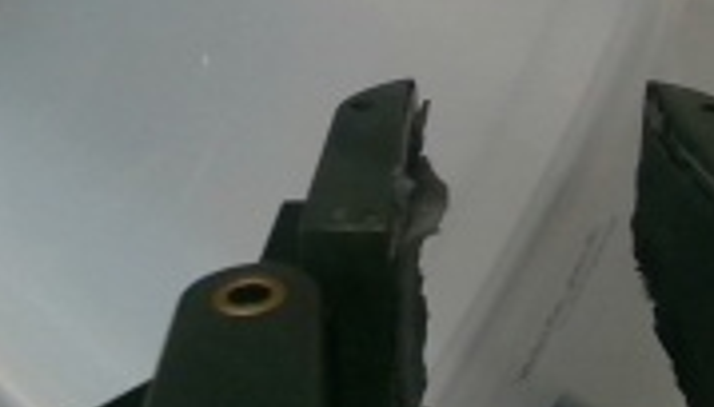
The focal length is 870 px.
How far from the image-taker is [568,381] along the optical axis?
16.3 centimetres

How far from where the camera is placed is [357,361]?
0.231ft

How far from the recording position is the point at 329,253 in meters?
0.069

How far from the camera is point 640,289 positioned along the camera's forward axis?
168mm

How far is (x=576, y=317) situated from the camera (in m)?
0.168
